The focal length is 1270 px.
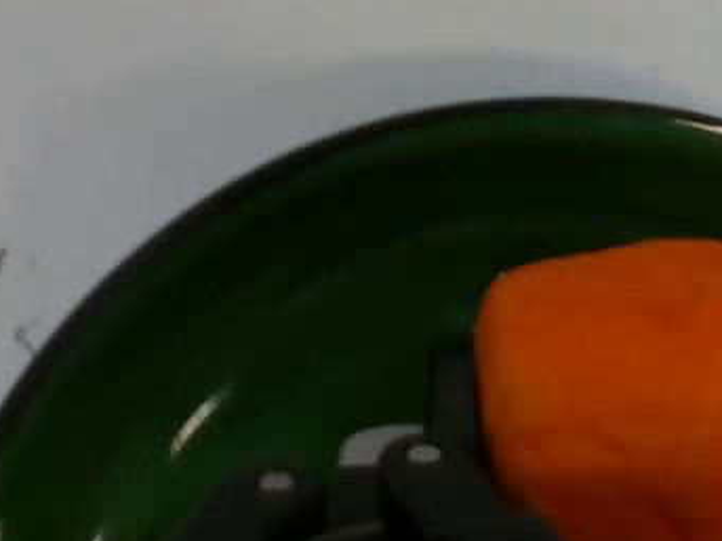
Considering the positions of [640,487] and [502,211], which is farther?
[502,211]

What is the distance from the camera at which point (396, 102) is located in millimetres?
268

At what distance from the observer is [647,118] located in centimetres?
23.3

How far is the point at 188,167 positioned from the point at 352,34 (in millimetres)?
45

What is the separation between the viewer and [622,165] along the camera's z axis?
23.7 centimetres

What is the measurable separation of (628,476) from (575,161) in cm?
10.3

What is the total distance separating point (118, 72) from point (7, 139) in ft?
0.09

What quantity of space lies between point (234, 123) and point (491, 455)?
13.6 centimetres

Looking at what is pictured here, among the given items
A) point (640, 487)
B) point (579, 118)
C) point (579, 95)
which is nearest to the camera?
point (640, 487)

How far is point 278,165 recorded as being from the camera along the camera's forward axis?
0.24 metres

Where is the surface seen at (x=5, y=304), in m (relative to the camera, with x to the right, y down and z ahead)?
(-0.074, 0.007, 0.268)

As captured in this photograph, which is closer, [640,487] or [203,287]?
[640,487]

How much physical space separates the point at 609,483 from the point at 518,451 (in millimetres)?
11

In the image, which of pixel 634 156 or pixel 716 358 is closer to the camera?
pixel 716 358

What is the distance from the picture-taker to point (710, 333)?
0.493 ft

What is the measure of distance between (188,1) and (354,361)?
0.09 m

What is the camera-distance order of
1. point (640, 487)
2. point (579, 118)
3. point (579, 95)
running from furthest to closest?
point (579, 95) > point (579, 118) > point (640, 487)

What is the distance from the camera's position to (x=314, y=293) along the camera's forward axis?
0.821 ft

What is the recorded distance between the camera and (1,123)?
0.900 feet

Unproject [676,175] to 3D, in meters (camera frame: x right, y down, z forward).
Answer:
(0.059, -0.018, 0.236)

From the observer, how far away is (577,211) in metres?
0.25

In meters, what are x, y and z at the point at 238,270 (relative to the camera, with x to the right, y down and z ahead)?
(-0.023, 0.000, 0.242)

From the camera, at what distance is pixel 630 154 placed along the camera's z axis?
0.23 m
